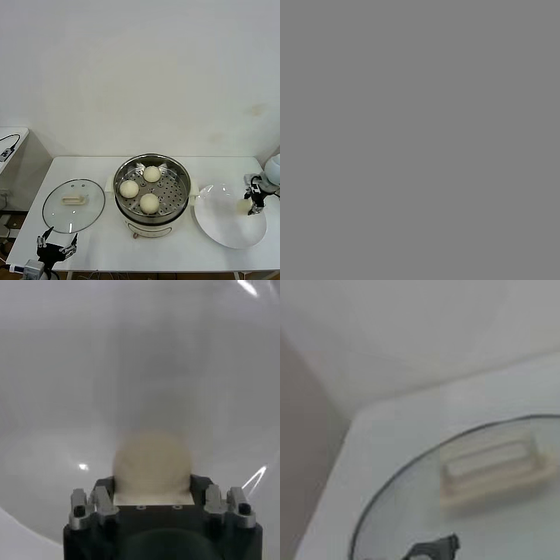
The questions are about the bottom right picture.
> Could you estimate how far the cover @ column 502, row 517 is from the camera?
A: 285 millimeters
B: 199 millimeters
C: 583 millimeters
D: 408 millimeters
D
> Note to self: check how much farther the surface at column 442, row 442 is from the camera than the surface at column 429, row 519.
A: 56 millimeters
B: 80 millimeters
C: 39 millimeters
D: 114 millimeters
D
> How far apart, point to point, are the surface at column 429, row 519 and the surface at column 476, row 399?
A: 154 millimeters
B: 223 millimeters
B
> Quick one: depth of the surface at column 476, row 399?
A: 943 millimeters
B: 619 millimeters
B
> The cover @ column 502, row 517 from the surface at column 440, row 283, distance?
A: 364 millimeters
B: 227 millimeters
C: 930 millimeters
D: 582 millimeters
A
> Check whether the distance from the camera to the surface at column 338, row 442 exceeds 2000 millimeters.
A: Yes
B: No
B
